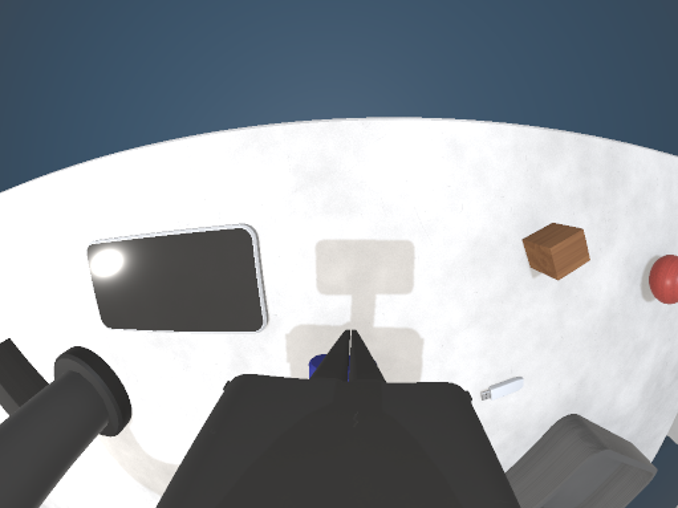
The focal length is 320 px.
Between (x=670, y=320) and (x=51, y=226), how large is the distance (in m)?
0.591

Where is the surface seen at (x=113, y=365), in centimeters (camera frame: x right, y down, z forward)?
(-19.6, 9.4, 21.6)

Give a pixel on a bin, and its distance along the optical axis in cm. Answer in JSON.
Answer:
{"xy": [587, 490], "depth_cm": 23.7}

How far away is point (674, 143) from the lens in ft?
2.674

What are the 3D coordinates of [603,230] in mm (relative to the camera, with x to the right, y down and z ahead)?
(197, -19, 181)

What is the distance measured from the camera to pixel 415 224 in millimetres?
186

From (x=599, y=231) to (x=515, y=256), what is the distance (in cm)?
7.9

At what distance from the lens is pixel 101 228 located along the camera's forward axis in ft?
0.634

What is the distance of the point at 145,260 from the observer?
0.188 meters

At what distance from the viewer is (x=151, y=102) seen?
0.891 metres

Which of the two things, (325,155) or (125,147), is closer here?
(325,155)

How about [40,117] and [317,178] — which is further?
[40,117]

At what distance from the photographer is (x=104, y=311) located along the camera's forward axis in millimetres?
197

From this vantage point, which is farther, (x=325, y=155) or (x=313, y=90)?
(x=313, y=90)

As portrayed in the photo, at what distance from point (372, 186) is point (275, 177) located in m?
0.057

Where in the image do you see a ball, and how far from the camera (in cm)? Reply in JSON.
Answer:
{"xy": [669, 279], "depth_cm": 15.3}

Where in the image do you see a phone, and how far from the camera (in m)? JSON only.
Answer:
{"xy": [181, 281], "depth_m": 0.189}

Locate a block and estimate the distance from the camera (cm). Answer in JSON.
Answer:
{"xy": [556, 250], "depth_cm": 15.2}

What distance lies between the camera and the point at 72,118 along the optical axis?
90.0 cm

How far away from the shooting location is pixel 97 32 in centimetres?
82.7

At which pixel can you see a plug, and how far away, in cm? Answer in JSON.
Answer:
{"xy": [503, 389], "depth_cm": 20.0}

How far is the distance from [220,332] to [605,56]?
1.530m
